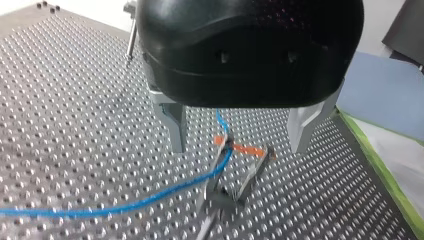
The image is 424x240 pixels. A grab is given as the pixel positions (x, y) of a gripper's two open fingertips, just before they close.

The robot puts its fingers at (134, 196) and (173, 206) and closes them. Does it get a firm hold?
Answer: No

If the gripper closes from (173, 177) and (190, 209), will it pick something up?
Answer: Yes

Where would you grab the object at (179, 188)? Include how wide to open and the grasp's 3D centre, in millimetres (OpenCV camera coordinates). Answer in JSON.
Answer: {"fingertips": [[154, 183], [170, 213]], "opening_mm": 48, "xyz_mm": [-62, 80, 354]}

